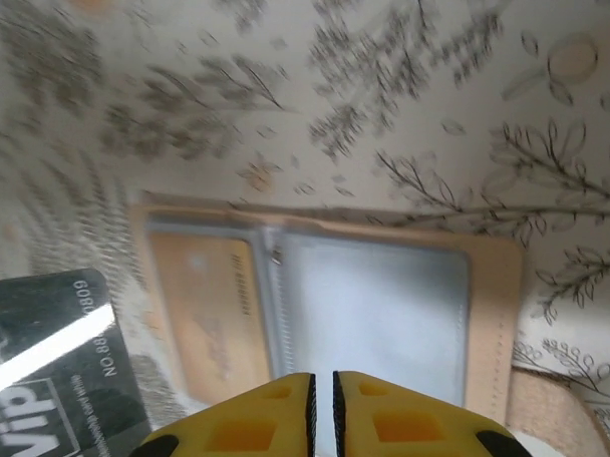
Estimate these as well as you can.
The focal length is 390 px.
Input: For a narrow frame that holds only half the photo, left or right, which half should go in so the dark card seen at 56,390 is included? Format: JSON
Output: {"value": "left"}
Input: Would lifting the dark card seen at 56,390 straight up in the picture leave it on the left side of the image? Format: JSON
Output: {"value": "yes"}
